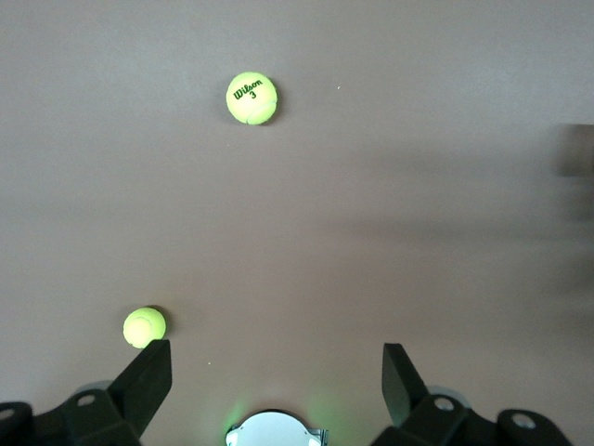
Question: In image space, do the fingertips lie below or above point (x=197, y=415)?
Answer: above

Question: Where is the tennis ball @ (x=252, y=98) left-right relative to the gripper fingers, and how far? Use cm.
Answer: left by 5.1 centimeters

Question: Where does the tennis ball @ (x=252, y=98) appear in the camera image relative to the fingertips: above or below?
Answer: above

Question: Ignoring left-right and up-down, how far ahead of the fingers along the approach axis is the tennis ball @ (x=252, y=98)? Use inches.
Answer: approximately 12.6 inches

